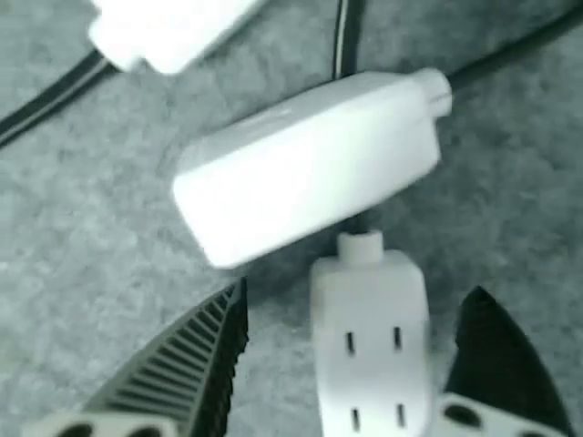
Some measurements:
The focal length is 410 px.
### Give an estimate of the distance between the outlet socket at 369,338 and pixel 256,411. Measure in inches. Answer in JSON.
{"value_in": 3.2}

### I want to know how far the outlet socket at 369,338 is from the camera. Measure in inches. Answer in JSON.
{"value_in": 4.5}

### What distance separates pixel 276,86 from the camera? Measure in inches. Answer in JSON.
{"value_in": 4.6}

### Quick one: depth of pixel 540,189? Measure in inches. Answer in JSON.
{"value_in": 4.7}

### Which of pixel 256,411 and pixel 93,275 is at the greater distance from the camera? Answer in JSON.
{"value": "pixel 256,411"}

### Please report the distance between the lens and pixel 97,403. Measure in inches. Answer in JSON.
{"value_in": 3.1}

